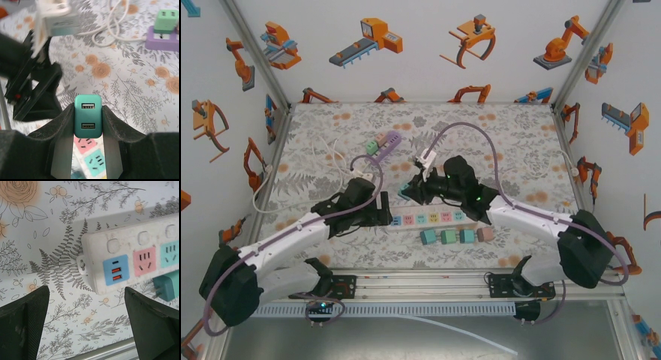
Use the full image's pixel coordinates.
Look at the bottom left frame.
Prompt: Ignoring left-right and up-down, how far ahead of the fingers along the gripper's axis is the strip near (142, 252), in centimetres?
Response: around 5.7 cm

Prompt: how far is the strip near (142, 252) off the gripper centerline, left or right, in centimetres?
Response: right: 7.2 cm

